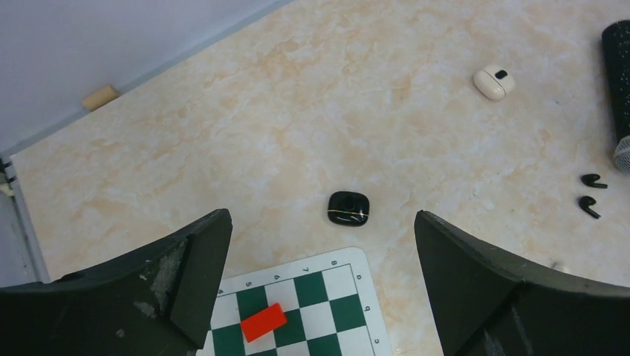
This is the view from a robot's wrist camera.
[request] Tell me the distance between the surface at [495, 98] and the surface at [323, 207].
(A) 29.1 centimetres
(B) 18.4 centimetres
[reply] A
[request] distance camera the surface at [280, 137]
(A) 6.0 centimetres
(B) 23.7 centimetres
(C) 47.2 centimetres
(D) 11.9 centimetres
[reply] C
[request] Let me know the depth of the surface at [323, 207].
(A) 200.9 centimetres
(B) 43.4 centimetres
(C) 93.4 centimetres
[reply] B
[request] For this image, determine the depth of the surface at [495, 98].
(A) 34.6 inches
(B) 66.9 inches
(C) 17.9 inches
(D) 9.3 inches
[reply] C
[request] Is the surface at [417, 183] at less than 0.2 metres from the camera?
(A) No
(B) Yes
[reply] A
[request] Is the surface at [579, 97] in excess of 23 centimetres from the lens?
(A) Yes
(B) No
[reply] A
